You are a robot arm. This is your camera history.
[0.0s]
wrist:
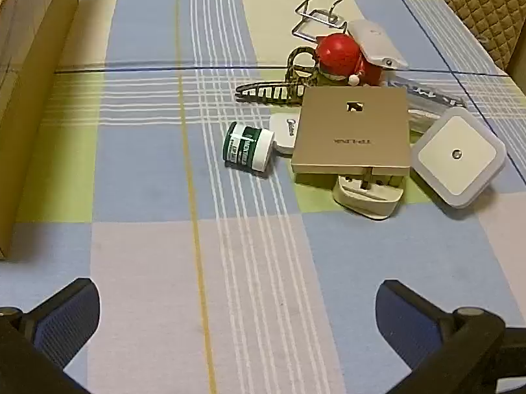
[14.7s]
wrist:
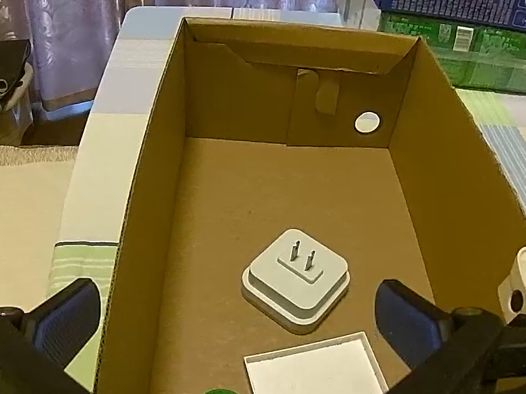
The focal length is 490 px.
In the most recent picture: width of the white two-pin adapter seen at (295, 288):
6.5 cm
